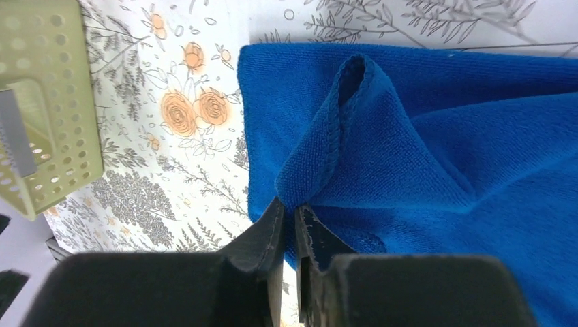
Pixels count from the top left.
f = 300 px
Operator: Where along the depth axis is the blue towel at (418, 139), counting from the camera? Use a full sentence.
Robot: Looking through the camera, the blue towel is about 0.134 m away.
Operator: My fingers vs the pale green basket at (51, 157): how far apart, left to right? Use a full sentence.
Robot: The off-center distance of the pale green basket from the gripper centerline is 0.226 m to the left.
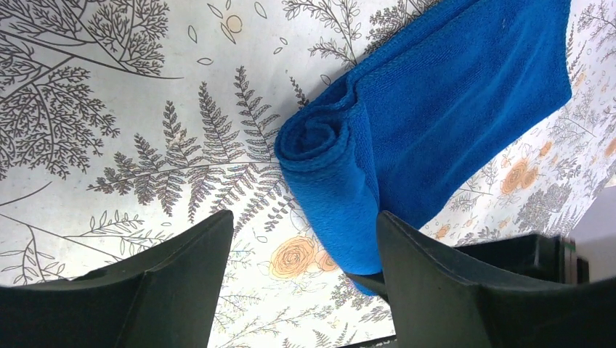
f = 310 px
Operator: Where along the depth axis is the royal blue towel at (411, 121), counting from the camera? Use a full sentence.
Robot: Looking through the camera, the royal blue towel is about 0.216 m away.
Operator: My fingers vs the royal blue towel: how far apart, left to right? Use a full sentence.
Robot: The off-center distance of the royal blue towel from the gripper centerline is 0.073 m to the right.
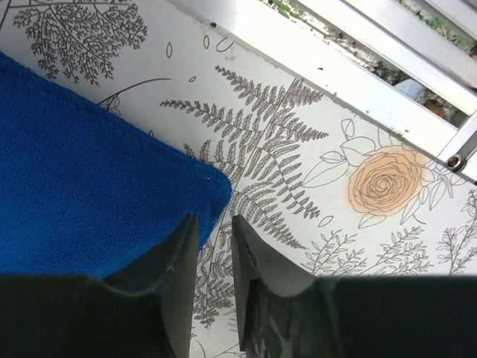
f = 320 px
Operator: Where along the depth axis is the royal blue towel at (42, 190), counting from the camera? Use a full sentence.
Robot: Looking through the camera, the royal blue towel is about 0.147 m away.
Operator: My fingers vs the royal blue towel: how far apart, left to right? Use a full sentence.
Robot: The off-center distance of the royal blue towel from the gripper centerline is 0.078 m to the left.
